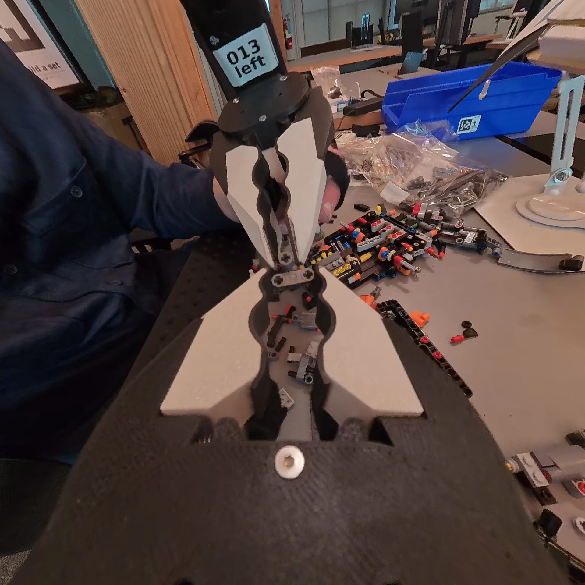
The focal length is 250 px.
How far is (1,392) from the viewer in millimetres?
242

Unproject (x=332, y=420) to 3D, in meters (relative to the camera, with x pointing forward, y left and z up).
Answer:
(0.192, -0.031, -0.101)

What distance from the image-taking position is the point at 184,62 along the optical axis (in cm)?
62.1

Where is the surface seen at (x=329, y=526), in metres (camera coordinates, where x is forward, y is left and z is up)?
(0.041, -0.006, -0.039)

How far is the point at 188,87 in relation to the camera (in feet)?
2.10

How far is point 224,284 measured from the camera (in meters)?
0.30

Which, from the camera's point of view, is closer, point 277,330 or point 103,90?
point 277,330

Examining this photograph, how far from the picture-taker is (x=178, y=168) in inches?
13.85

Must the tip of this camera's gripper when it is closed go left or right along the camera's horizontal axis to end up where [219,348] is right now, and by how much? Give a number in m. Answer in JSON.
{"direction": "left", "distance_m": 0.024}

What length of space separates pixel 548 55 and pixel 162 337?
0.54 metres

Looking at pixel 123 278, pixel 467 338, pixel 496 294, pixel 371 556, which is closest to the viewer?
pixel 371 556

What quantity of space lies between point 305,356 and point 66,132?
37.3 centimetres

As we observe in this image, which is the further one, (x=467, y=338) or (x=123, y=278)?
(x=123, y=278)

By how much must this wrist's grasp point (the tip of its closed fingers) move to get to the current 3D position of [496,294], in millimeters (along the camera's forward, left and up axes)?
(103, -212, -17)

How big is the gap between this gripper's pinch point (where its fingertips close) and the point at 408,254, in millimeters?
194

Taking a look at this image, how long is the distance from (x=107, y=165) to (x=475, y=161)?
626mm

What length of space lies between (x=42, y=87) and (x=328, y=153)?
14.17 inches

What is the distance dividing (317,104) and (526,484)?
279 mm

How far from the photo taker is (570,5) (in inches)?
10.34

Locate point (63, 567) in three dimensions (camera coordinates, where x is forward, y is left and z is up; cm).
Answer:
(3.7, 3.5, -4.2)

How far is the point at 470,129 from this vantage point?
542 millimetres

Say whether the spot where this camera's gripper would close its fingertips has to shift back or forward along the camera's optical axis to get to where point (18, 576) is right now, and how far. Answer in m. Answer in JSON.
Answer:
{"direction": "back", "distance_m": 0.113}

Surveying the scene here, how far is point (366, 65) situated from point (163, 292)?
6.661 feet

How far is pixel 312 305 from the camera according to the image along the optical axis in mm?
276

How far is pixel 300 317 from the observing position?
0.26 m

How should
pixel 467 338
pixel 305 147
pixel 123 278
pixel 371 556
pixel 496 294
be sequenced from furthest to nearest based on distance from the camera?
pixel 123 278
pixel 496 294
pixel 467 338
pixel 305 147
pixel 371 556

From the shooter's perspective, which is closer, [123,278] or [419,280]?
[419,280]
